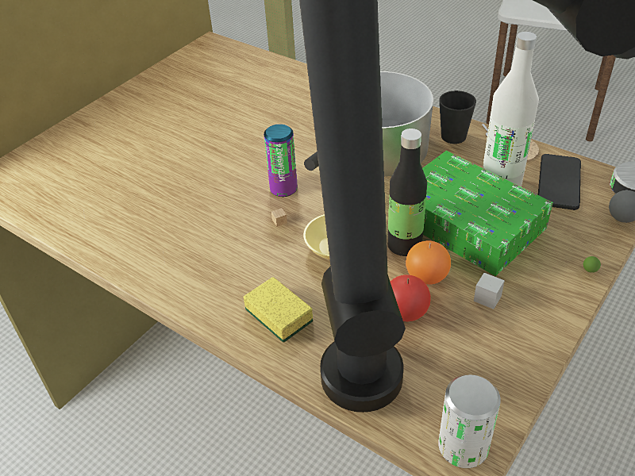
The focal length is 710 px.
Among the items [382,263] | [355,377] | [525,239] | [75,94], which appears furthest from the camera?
[75,94]

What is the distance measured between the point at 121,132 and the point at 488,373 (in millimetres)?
929

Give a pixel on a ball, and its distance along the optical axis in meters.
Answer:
(623, 206), 1.214 meters

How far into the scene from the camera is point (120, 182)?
1.391m

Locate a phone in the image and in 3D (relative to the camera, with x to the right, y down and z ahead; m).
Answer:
(560,181), at (0.455, -0.106, 1.327)

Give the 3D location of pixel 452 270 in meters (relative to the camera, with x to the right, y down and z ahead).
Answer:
(0.226, 0.054, 1.183)

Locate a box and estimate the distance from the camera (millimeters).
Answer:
[480,213], 1192 millimeters

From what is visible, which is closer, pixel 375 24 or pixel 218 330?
pixel 375 24

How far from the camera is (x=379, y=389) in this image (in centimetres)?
97.6

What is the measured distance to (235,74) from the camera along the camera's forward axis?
1.672m

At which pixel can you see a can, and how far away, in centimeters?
[468,420], 84.5 centimeters

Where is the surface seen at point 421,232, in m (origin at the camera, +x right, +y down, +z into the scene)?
(0.175, -0.010, 1.191)

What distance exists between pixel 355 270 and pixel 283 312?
28.9 centimetres

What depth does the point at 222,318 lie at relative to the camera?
1.127m

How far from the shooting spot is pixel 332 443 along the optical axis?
1815 mm

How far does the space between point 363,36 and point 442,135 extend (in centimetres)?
84.4

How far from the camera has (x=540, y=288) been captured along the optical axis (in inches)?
45.11

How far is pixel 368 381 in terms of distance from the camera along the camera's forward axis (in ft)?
3.223

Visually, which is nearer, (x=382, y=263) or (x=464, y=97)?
(x=382, y=263)

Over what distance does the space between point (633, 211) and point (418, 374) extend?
1.623 ft

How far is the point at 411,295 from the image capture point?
1063mm
